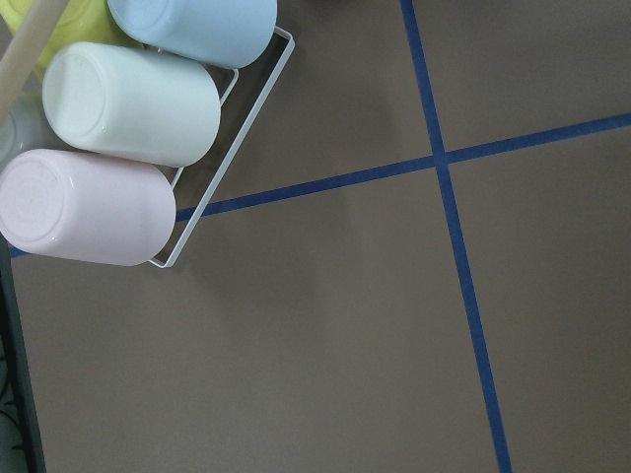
what is distance of the point at (x=221, y=202) to the camera
Use centimetres.
=> 41 centimeters.
Is the point at (x=125, y=284) less than 18 centimeters from the camera? (yes/no)
=> No.
How far away does the point at (x=271, y=207) sit from the point where this was shot? Use centimetres.
=> Looks like 40 centimeters.
Can you estimate how far the point at (x=107, y=410) is from the point at (x=125, y=284)? Use centimetres.
=> approx 12 centimeters
From this vantage point, how far off is the point at (x=107, y=410)? Use centimetres.
=> The point at (x=107, y=410) sits about 42 centimeters away.
Tell me the distance from the viewpoint to the point at (x=576, y=301). Use centimetres.
=> Looks like 37 centimeters.
